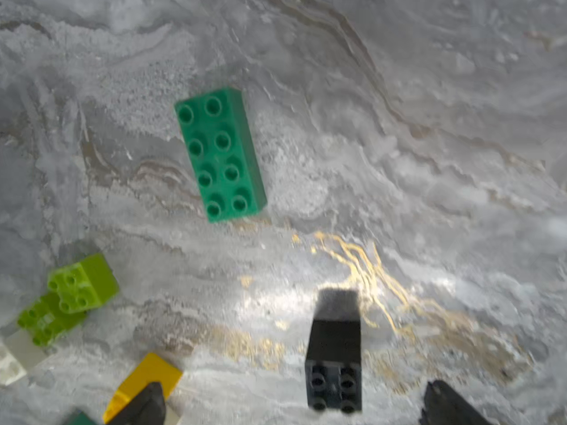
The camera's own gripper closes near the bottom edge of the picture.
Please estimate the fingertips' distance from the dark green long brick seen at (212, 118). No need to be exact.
Around 13 cm.
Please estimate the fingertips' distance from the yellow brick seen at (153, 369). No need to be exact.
Around 18 cm.
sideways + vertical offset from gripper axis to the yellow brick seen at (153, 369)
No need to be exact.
11 cm to the left; 10 cm down.
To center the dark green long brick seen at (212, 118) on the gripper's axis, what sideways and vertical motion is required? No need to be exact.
5 cm to the left; 7 cm up.
